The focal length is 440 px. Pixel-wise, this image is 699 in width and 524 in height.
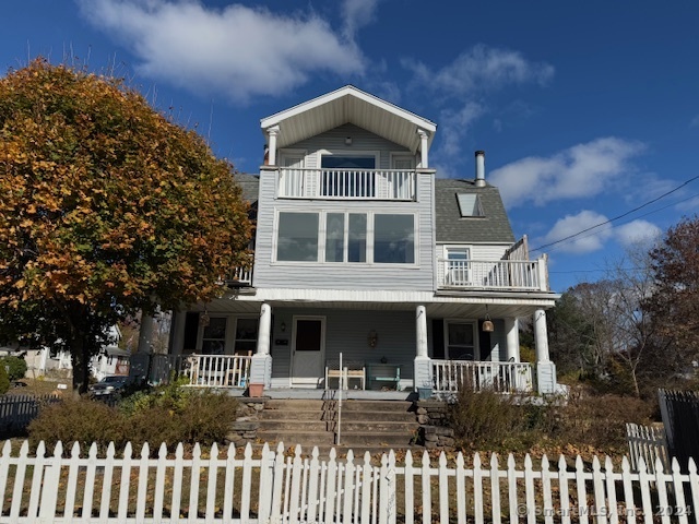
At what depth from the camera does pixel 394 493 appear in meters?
4.79

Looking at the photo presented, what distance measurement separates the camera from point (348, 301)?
42.1ft

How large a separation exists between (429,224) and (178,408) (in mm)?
8264

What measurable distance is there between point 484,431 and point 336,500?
5176 millimetres

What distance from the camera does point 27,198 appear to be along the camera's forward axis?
8391 mm

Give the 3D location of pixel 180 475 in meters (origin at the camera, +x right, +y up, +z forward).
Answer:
(-1.80, -2.28, 4.74)

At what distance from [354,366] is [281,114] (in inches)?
325

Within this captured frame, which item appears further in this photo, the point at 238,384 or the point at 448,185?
the point at 448,185

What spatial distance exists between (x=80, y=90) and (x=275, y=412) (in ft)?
27.1

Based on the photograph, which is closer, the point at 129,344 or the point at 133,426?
the point at 133,426

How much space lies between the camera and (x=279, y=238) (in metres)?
13.1

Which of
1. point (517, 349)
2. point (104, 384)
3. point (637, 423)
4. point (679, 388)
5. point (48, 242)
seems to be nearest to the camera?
point (48, 242)

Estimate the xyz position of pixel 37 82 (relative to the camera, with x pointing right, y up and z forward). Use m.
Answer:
(-6.50, 3.74, 9.25)

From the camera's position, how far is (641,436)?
750 cm

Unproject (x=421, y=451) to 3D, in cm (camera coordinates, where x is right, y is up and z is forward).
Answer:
(148, -391, 916)

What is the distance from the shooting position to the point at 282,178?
44.9 ft

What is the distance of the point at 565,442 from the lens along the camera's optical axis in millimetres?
9609

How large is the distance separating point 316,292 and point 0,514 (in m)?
8.61

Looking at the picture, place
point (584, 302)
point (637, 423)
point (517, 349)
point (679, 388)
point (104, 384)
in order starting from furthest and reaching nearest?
point (584, 302)
point (104, 384)
point (679, 388)
point (517, 349)
point (637, 423)

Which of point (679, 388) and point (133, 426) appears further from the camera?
point (679, 388)

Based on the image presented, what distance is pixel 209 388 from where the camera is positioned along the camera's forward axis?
1099 centimetres

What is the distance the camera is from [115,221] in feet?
28.9

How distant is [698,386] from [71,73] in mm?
21299
